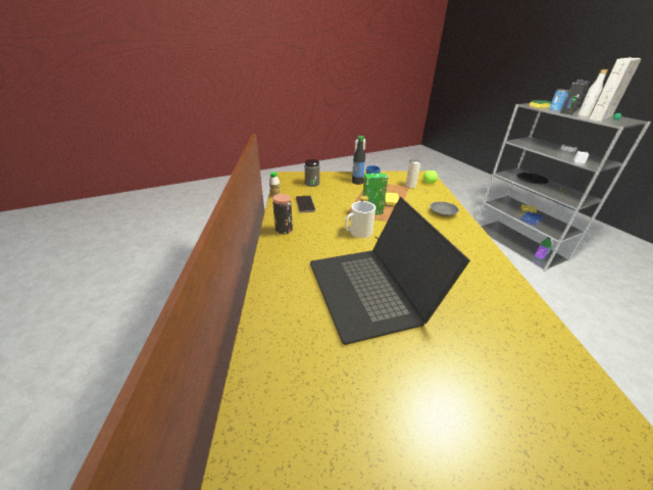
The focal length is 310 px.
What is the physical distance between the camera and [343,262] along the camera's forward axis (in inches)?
40.98

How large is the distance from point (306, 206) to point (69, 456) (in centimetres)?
134.6

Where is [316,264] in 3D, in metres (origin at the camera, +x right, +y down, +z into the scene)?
(-0.032, 0.066, 1.032)

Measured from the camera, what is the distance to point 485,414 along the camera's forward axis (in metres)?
0.651

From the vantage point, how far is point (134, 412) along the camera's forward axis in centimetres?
47.6

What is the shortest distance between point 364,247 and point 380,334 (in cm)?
40.0

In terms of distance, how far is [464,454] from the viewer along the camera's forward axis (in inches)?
23.20

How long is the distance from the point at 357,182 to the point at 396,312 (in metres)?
0.878

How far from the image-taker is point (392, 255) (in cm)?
99.9

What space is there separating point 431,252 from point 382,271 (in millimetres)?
203

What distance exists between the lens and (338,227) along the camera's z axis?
125.0cm

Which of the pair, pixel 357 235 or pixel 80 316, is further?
pixel 80 316

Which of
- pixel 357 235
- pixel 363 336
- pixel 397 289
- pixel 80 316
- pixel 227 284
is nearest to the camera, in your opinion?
pixel 363 336

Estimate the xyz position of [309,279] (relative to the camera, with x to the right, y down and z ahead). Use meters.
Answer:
(-0.053, 0.109, 0.991)

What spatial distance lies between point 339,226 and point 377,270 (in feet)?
1.021

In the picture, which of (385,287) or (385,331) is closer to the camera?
(385,331)

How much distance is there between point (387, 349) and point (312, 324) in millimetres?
205

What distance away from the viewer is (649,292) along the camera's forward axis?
79.15 inches

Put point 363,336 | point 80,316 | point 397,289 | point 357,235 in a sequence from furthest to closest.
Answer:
point 80,316
point 357,235
point 397,289
point 363,336

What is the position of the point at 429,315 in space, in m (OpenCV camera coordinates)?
(0.271, 0.187, 0.824)

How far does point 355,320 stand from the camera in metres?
0.840

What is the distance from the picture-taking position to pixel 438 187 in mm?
1576
